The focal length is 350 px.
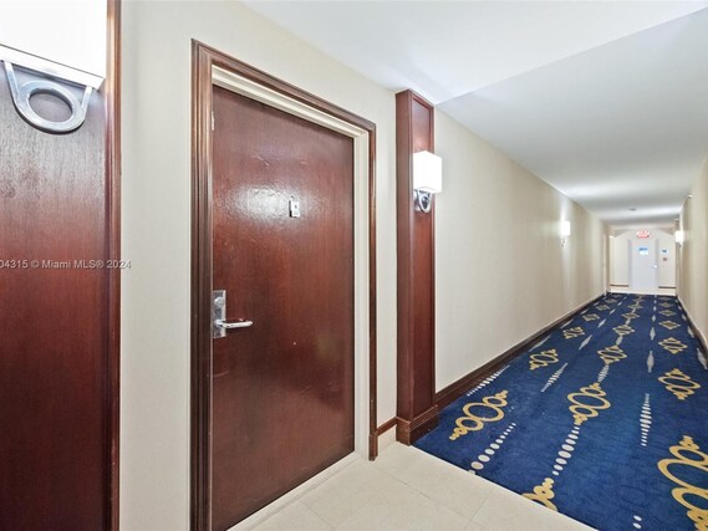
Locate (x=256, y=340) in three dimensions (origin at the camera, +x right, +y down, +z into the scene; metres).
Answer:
(-0.47, 0.36, 1.72)

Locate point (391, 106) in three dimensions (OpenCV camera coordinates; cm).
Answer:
(26, -108, 233)

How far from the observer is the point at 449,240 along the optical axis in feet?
9.48

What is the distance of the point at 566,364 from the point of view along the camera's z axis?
373cm

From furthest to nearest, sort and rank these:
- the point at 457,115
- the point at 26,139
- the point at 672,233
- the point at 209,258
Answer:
the point at 672,233, the point at 457,115, the point at 209,258, the point at 26,139

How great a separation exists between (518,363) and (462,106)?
2800 mm

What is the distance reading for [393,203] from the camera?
234cm

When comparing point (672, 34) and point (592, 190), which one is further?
point (592, 190)

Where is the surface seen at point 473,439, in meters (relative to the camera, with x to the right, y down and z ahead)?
(0.81, 1.17, 2.30)

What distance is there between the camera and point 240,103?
1646 millimetres

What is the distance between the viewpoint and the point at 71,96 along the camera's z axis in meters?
1.09

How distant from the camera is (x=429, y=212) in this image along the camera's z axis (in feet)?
8.18

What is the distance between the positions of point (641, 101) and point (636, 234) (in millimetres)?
13622

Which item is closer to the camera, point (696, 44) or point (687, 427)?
point (696, 44)

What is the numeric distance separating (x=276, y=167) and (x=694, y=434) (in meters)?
3.17

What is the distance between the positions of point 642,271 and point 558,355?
38.9 feet

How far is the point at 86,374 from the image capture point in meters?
1.14

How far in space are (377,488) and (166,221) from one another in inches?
67.3

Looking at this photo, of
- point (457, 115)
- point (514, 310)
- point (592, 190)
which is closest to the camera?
point (457, 115)

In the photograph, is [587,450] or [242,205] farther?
[587,450]

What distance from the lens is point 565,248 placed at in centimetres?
609

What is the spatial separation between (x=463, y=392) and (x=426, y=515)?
1.49 metres

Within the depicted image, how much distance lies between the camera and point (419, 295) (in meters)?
2.41
